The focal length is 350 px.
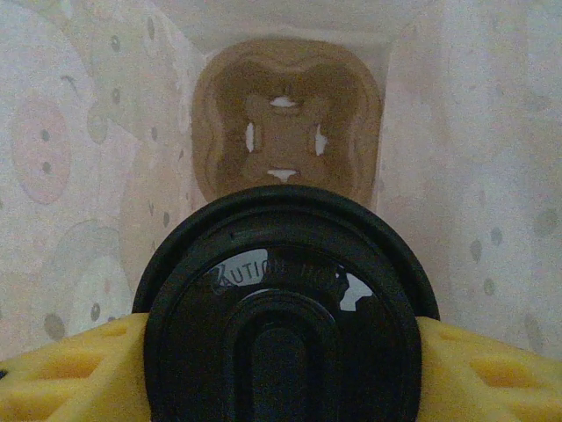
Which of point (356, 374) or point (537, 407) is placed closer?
point (537, 407)

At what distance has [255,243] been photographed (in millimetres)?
78

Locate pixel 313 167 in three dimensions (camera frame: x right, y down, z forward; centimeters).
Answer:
(2.3, -2.9, 22.8)

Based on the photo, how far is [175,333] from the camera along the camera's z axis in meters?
0.078

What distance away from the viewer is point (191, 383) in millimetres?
78

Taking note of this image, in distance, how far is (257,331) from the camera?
0.076 meters

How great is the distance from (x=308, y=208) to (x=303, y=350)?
0.034m

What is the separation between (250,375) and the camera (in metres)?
0.077

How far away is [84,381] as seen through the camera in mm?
61

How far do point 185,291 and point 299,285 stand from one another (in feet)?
0.085

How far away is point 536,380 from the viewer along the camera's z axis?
0.064m

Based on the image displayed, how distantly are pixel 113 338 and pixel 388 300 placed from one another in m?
0.063

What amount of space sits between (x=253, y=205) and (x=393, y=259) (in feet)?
0.133

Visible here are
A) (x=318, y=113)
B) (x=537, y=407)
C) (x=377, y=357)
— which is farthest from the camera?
(x=318, y=113)

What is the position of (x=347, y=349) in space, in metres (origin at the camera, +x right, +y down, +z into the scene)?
(0.015, 0.031, 0.078)

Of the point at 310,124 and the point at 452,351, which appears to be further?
the point at 310,124

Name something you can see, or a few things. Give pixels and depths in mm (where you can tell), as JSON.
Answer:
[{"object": "brown moulded-pulp carrier", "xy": [285, 114], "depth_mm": 221}, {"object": "paper bag", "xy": [474, 132]}, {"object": "lidded coffee cup", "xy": [281, 290], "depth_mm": 77}]

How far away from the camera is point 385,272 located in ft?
0.261
